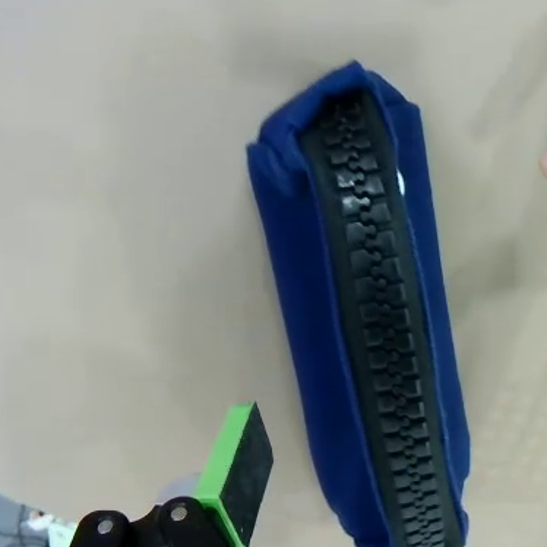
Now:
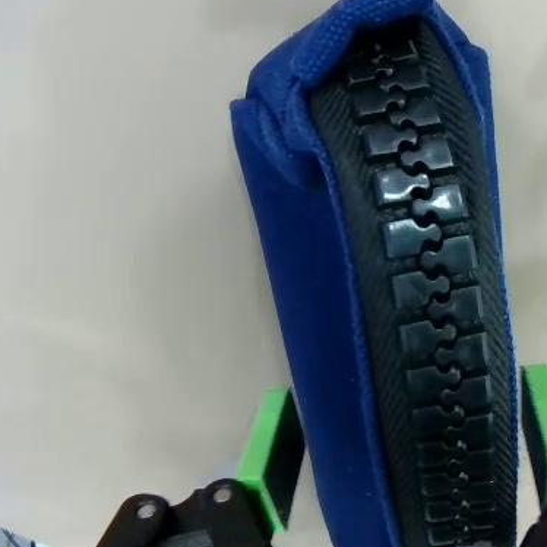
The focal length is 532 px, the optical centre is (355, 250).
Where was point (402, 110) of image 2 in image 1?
[350, 141]
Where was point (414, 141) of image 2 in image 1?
[356, 154]
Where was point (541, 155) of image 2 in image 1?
[466, 175]
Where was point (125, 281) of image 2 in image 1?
[164, 277]
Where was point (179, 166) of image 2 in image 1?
[207, 190]
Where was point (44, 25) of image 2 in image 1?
[106, 87]
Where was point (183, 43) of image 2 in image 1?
[210, 103]
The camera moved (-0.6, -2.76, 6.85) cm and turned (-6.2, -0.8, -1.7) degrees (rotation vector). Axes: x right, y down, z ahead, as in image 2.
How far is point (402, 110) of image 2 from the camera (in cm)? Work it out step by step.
Match in image 1: (350, 141)
Lens distortion: small
With the camera's turn undone = (350, 141) rotated by (6.2, 0.8, 1.7) degrees = (362, 79)
Parallax in x = 362 - 402 = -40 px
Pixels from centre = 362 - 355 = 7 px
Depth = (focal length * move right - pixels from centre * move ahead) / parallax = (532 * (-0.6) - 7 * 6.85) / (-40) = (-319.2 - 47.95) / (-40) = -367.15 / (-40) = 9.2 cm
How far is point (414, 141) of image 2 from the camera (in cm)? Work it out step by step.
Match in image 1: (356, 154)
Lens distortion: small
With the camera's turn undone = (356, 154) rotated by (6.2, 0.8, 1.7) degrees = (367, 93)
Parallax in y = 93 - 141 = -48 px
Pixels from centre = 93 - 250 = -157 px
Depth = (focal length * move down - pixels from centre * move ahead) / parallax = (532 * (-2.76) - (-157) * 6.85) / (-48) = (-1468.32 - (-1075.45)) / (-48) = -392.87 / (-48) = 8.2 cm
